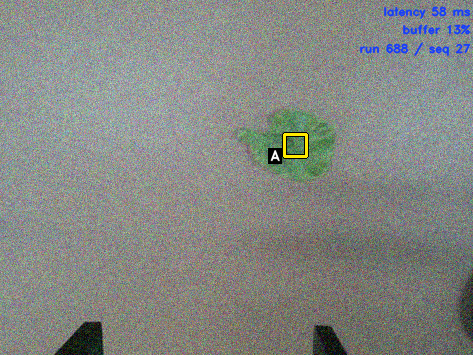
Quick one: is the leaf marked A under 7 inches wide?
Yes

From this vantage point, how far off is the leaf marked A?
About 21.7 inches

